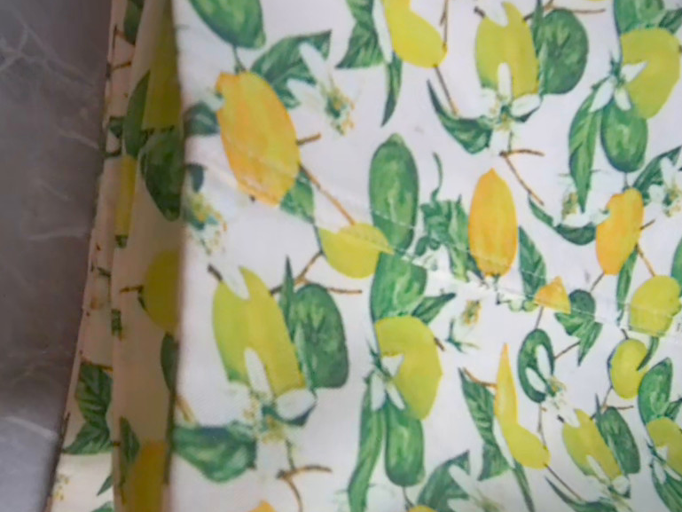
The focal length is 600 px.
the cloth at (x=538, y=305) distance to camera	197 millimetres
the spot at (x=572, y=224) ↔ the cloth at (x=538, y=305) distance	25 millimetres
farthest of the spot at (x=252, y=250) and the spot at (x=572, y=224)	The spot at (x=572, y=224)
